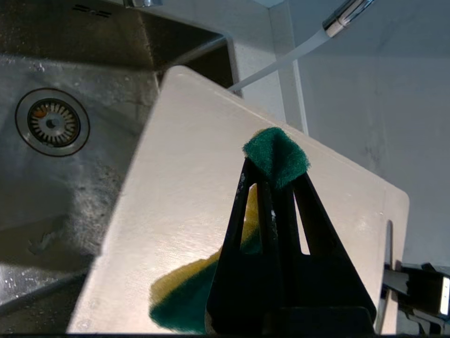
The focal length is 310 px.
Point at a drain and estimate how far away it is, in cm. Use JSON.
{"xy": [51, 119], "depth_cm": 52.1}
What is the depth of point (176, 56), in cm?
63.5
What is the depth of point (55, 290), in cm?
47.9
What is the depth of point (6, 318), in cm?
41.8
